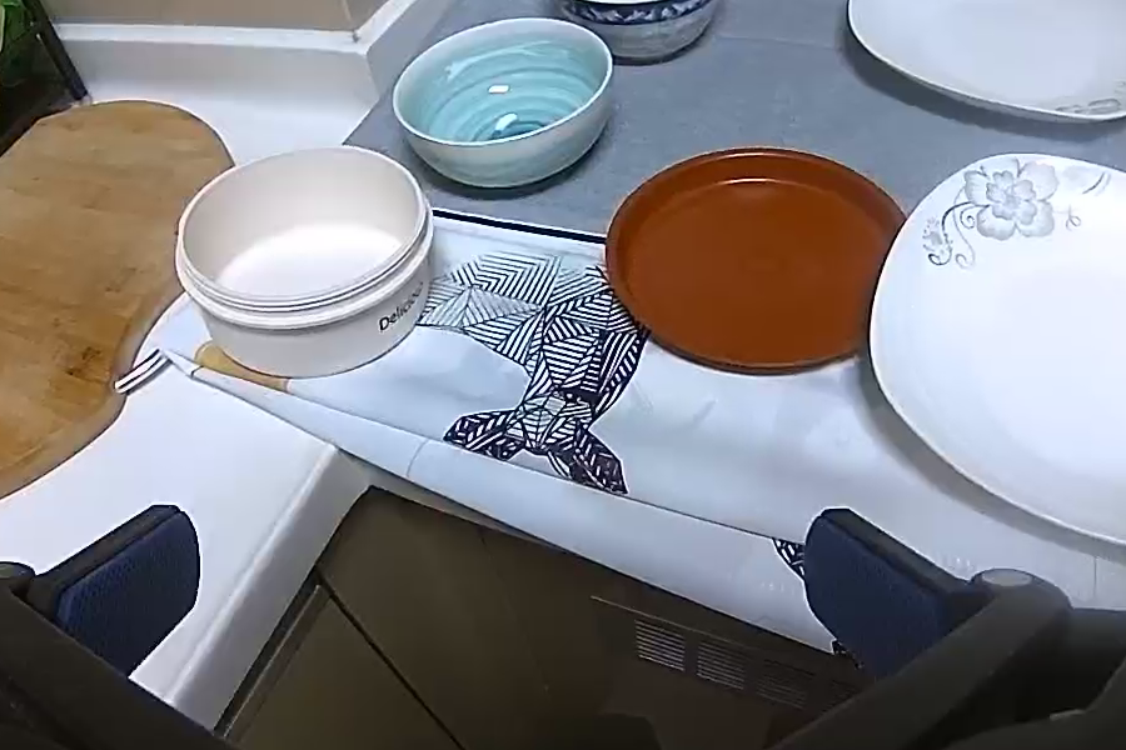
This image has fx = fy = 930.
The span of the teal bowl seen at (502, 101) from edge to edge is twelve centimetres.
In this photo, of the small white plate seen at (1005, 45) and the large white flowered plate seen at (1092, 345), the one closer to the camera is the large white flowered plate.
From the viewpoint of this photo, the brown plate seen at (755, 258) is forty-four centimetres away.
